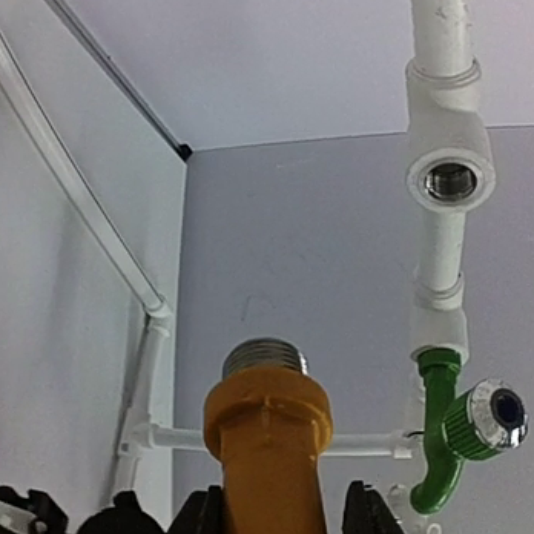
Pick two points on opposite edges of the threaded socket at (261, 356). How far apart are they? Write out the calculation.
True size ≈ 1.8 cm
Edge pixels: (226, 359), (303, 354)
Apparent size = sqrt((303 - 226)^2 + (359 - 354)^2) = 77 px
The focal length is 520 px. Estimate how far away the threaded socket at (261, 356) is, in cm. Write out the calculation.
Depth = focal length * true size / apparent size = 520 * 1.8 / 77 = 12.2 cm
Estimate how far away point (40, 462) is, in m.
0.464
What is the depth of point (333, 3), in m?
0.609
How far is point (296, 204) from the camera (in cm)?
90.0
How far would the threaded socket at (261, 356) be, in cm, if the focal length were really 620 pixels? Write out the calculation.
Depth = focal length * true size / apparent size = 620 * 1.8 / 77 = 14.5 cm
